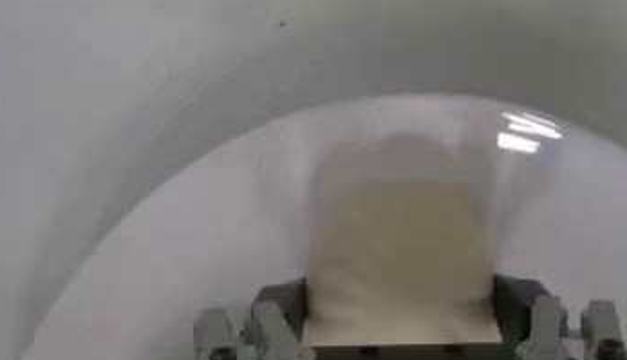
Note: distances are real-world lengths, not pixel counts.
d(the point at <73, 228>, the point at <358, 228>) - 11.8 centimetres
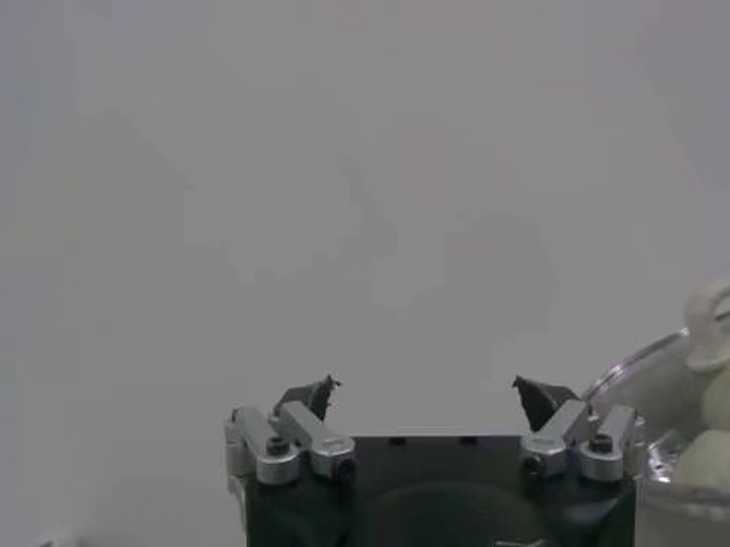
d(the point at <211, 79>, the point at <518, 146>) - 40.1 centimetres
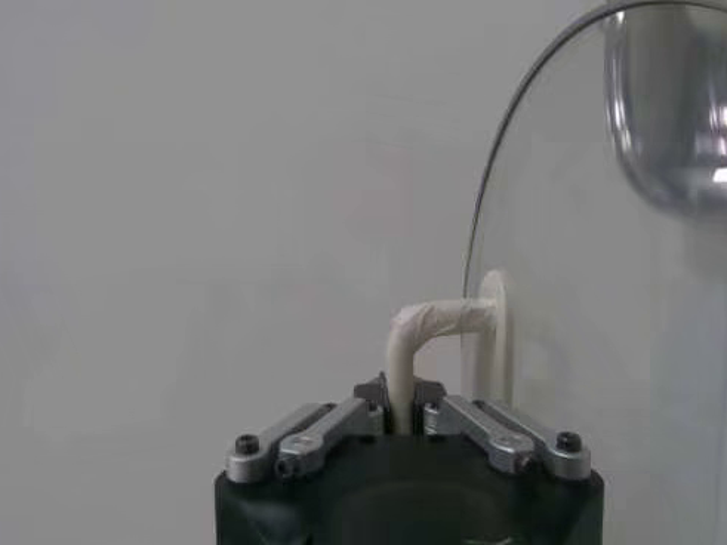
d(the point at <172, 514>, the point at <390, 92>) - 55.0 centimetres
